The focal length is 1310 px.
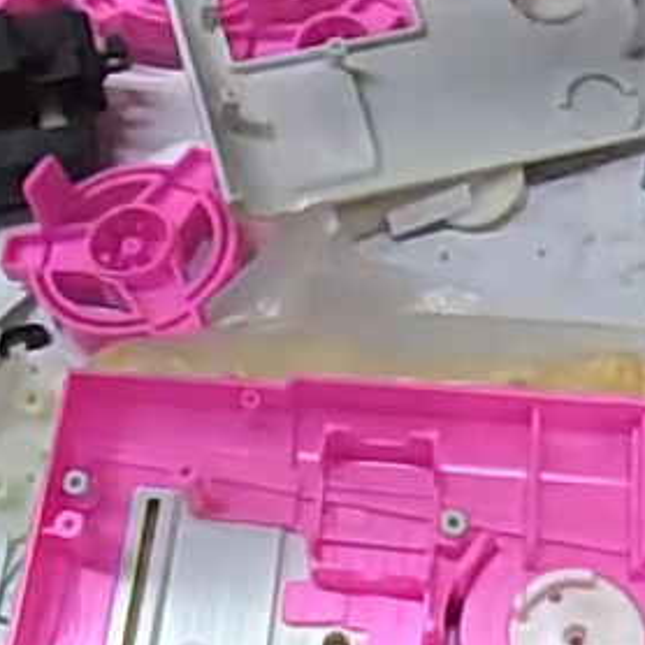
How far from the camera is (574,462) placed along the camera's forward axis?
244 millimetres

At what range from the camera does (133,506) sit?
9.74 inches

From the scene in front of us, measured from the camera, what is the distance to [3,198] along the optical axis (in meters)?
0.313

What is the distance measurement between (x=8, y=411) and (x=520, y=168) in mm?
131

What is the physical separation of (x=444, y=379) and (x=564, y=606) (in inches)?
1.84

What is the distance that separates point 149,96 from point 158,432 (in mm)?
122

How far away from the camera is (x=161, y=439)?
0.250m

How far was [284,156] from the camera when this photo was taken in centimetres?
30.2

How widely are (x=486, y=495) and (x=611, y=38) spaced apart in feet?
0.447

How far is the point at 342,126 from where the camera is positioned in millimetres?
304

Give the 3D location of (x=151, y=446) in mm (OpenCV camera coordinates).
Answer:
(-33, 24, 250)

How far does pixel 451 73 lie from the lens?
317 mm

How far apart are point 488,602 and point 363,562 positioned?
0.024 metres

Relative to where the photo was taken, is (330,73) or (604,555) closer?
(604,555)

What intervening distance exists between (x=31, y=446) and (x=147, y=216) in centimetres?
6.0

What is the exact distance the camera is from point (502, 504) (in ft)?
0.798

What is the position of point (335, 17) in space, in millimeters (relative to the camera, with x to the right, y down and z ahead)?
(3, -75, 323)

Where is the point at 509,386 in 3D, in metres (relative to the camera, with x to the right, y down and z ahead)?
(0.035, 0.012, 0.245)

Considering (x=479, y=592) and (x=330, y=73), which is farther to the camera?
(x=330, y=73)

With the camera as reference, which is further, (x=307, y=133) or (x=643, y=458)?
(x=307, y=133)

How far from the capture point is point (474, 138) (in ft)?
1.011
